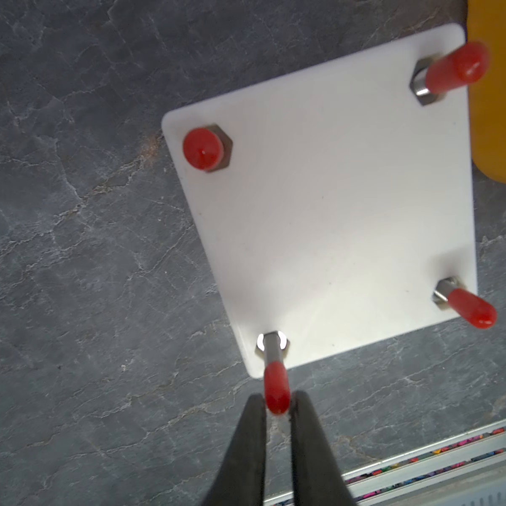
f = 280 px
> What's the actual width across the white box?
Best guess: 10 centimetres.
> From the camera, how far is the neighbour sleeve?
8 centimetres from the camera.
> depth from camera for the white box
About 11 centimetres from the camera.
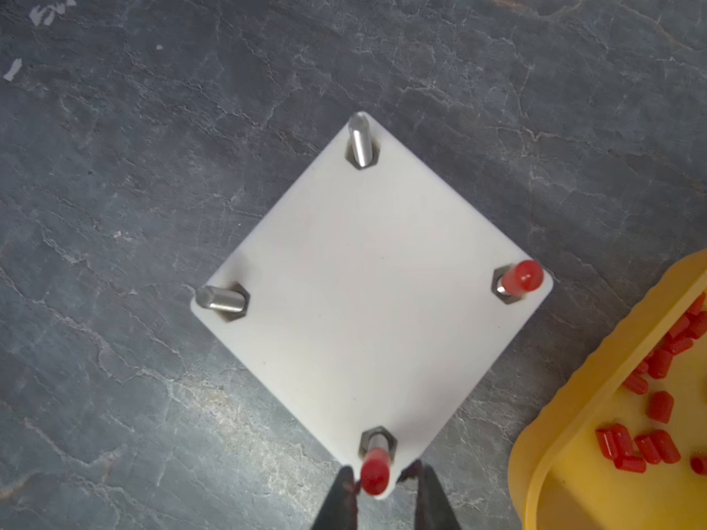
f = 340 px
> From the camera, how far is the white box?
14 centimetres from the camera.
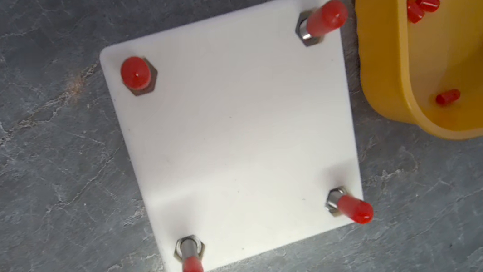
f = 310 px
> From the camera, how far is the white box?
14 centimetres from the camera.
